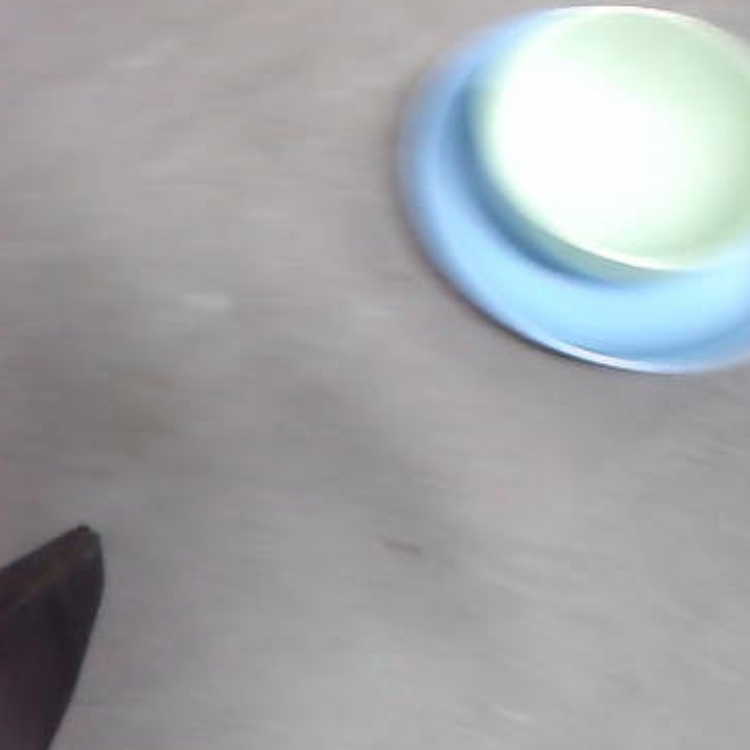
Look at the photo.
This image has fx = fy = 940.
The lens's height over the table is 36.1 cm.
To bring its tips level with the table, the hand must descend 23.9 cm.
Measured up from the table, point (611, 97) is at 1.5 cm.
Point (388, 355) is 0.0 cm above the table.
